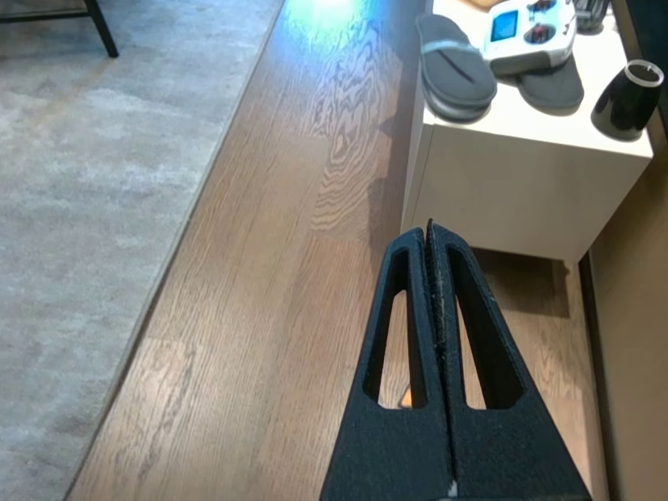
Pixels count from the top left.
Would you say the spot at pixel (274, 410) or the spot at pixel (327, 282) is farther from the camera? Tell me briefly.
The more distant is the spot at pixel (327, 282).
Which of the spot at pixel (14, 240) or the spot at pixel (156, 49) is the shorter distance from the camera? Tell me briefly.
That's the spot at pixel (14, 240).
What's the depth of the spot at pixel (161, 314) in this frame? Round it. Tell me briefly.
I'd say 1.06 m.
